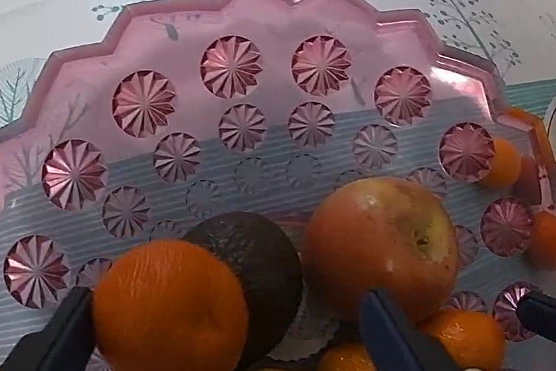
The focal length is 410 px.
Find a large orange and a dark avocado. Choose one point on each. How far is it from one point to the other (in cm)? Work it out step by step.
Large orange: pixel (172, 315), depth ≈ 10.5 cm
Dark avocado: pixel (262, 261), depth ≈ 15.0 cm
Gap in the image plane ≈ 2.9 cm
Depth gap = 15.0 − 10.5 = 4.5 cm
Total distance = √(gap in the image plane² + depth gap²) = √(2.9² + 4.5²) = 5.4 cm
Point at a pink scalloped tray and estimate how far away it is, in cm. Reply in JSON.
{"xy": [161, 29], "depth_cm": 16.4}
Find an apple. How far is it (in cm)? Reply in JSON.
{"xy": [380, 241], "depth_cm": 14.2}
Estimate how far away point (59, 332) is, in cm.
9.0
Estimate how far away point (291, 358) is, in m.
0.18
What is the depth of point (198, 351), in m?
0.11
